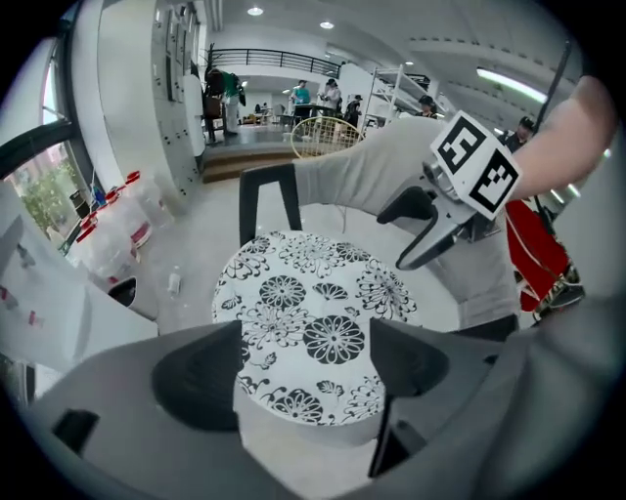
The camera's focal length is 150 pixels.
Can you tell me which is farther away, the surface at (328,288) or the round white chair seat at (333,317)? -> The surface at (328,288).
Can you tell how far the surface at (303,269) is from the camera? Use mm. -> About 303 mm.
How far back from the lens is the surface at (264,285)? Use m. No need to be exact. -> About 0.26 m.
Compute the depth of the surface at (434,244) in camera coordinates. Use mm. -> About 138 mm.
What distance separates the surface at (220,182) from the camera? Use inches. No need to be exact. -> About 59 in.
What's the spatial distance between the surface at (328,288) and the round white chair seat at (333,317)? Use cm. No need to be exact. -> About 6 cm.
